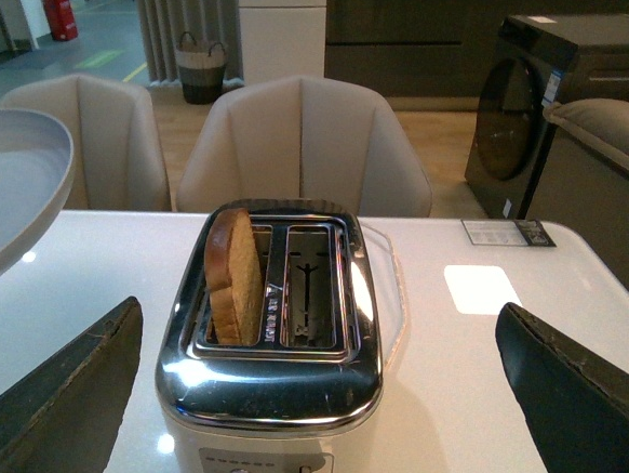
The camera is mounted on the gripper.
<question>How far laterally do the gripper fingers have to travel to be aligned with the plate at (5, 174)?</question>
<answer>left by 22.1 centimeters</answer>
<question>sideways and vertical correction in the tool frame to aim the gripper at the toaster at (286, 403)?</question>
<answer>left by 0.6 centimeters, down by 15.3 centimeters</answer>
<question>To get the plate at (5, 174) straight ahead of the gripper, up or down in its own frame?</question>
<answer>down</answer>
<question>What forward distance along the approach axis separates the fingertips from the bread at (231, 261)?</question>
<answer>about 18.1 centimeters</answer>
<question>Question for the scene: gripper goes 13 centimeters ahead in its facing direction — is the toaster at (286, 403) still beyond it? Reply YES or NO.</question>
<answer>NO</answer>
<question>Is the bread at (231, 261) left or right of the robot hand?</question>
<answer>left</answer>
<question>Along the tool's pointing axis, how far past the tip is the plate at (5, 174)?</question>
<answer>about 22.3 centimeters</answer>
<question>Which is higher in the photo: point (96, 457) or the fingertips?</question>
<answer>the fingertips</answer>
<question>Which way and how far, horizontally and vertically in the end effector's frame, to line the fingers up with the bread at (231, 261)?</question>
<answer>left by 4.6 centimeters, down by 11.5 centimeters</answer>
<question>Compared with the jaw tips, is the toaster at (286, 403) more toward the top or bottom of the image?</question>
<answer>bottom</answer>
